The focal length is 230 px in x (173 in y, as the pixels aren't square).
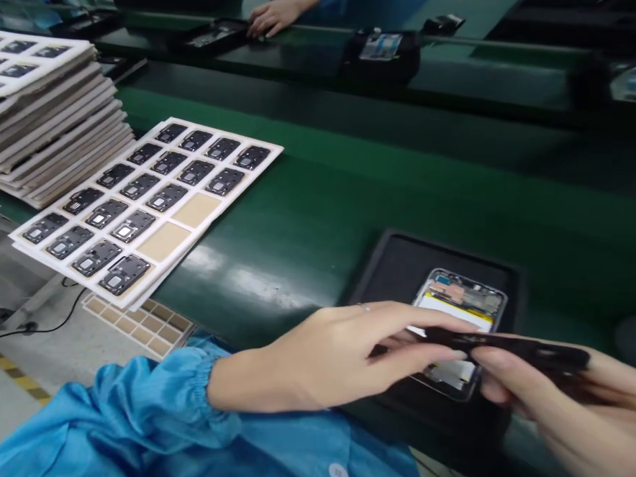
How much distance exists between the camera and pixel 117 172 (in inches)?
12.00

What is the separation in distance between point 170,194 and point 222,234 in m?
0.124

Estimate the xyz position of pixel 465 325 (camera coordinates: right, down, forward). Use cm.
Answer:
(8.9, 7.6, 21.2)

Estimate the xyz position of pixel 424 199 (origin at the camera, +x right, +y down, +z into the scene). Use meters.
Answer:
(0.144, -0.079, 0.451)

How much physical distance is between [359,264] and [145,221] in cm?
31.6

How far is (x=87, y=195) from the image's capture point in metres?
0.270

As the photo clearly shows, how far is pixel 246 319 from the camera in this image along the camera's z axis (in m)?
0.287

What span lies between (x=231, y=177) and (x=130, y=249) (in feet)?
0.712

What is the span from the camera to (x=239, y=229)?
331 millimetres

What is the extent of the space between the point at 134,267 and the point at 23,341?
116.2 centimetres

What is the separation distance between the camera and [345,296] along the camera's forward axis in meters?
0.341

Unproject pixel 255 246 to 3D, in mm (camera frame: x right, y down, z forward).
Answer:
(-82, 16, 327)

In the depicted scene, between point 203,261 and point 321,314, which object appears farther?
point 203,261

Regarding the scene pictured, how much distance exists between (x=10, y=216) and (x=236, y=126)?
1.624 feet

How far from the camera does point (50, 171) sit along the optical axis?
23.1 centimetres

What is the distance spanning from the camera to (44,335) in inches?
24.37

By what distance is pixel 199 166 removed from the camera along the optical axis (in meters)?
0.355

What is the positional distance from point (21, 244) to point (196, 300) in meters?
0.298

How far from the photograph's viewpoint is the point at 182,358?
204 mm
